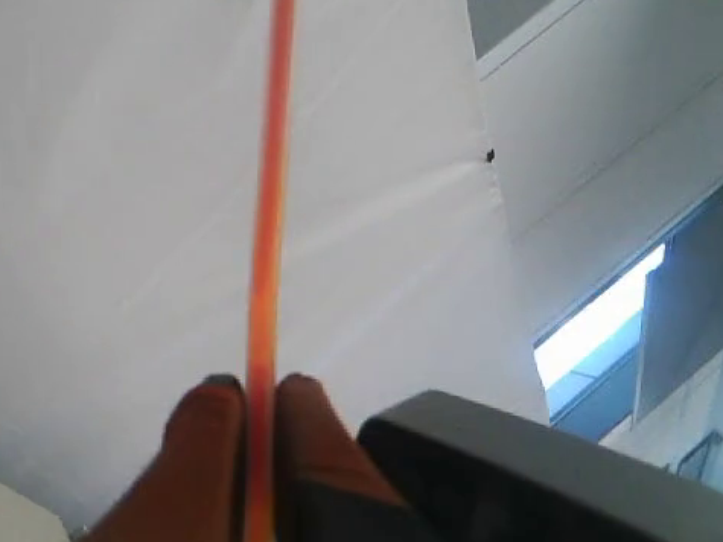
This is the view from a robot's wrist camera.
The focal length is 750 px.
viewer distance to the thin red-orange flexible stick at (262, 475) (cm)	11
